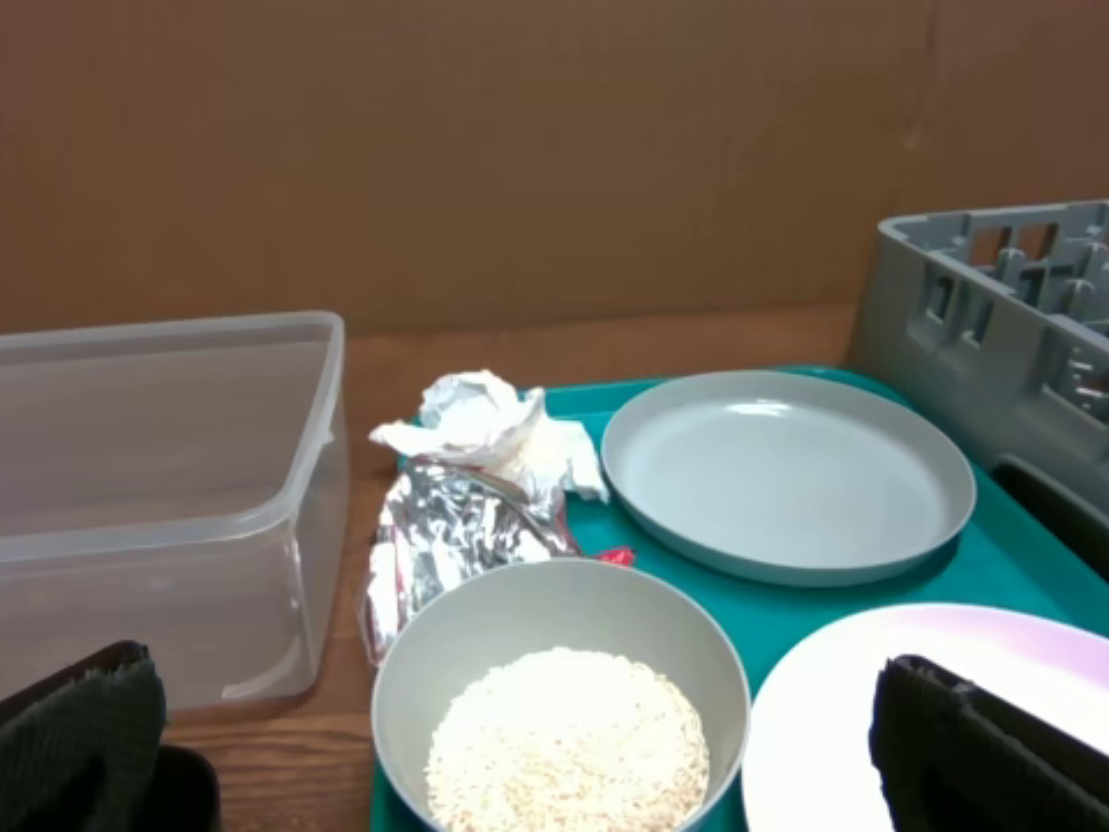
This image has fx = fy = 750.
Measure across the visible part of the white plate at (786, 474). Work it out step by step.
Real size ≈ 18.4 cm
Edges: (604, 450), (972, 507)
Size in the image = √((972 − 604)² + (507 − 450)²) = 372 px
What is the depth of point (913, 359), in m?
0.45
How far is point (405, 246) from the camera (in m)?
0.59
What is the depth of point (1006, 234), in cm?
49.2
